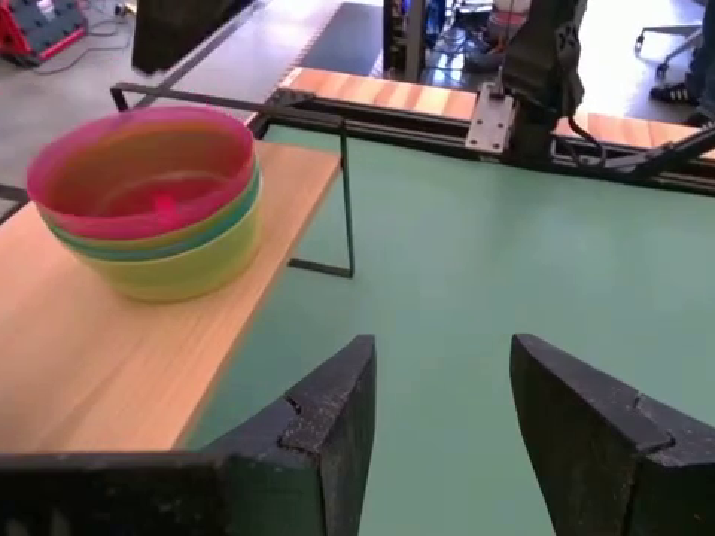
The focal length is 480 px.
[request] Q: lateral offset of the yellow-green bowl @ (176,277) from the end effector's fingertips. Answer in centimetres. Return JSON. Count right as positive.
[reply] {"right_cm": -13.7}
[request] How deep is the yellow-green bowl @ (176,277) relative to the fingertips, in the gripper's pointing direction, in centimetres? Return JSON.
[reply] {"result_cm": 15.7}
